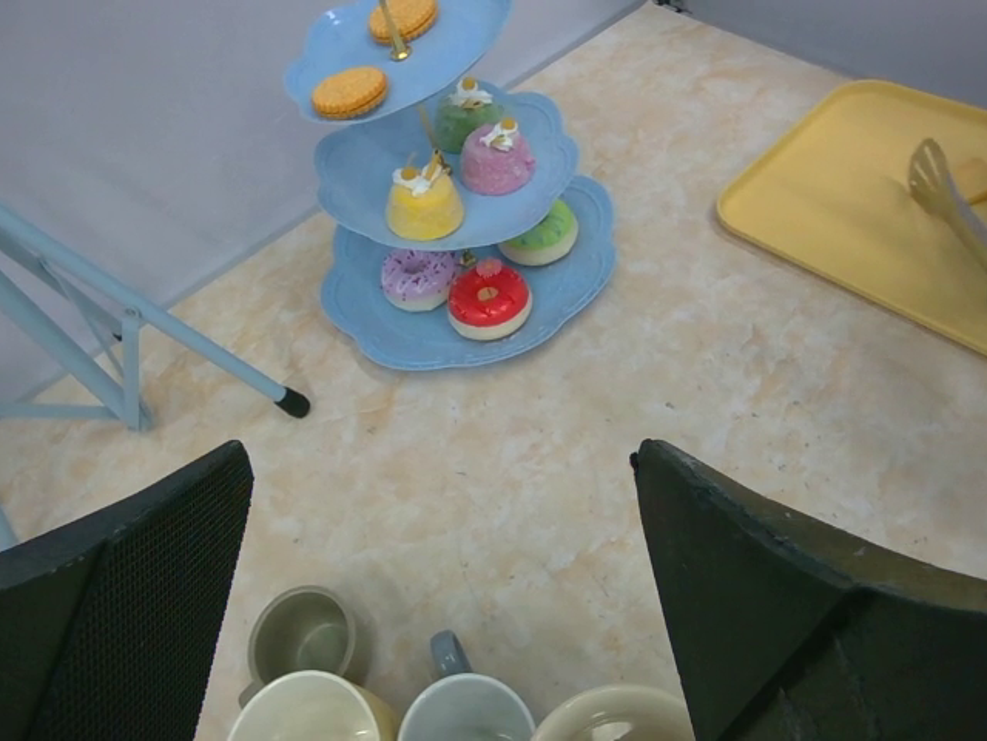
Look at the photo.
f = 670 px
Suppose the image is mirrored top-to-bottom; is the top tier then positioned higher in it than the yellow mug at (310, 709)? no
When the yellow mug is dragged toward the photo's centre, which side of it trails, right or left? left
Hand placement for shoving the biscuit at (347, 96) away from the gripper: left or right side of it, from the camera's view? right
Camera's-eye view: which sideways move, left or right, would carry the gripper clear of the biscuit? right
